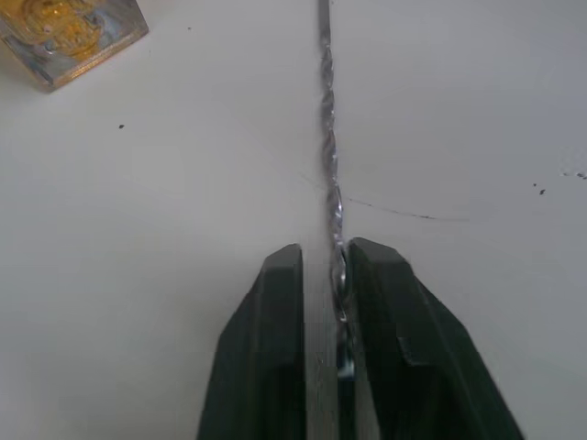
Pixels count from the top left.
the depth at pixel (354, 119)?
0.117 m

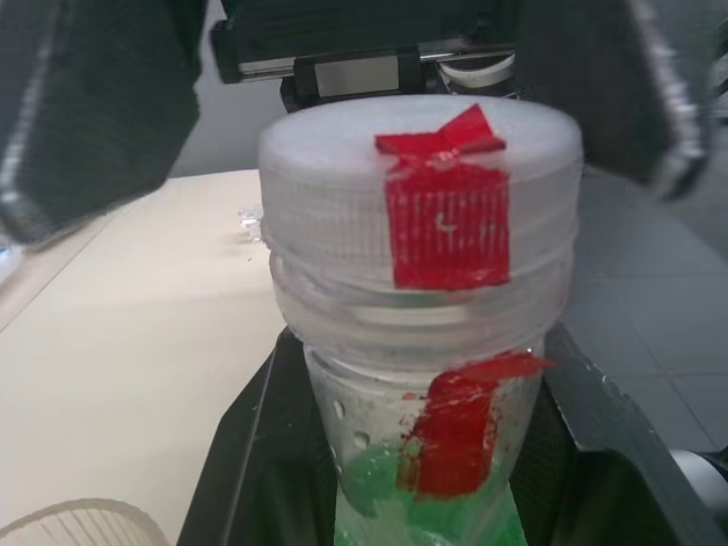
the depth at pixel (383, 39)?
0.087 m

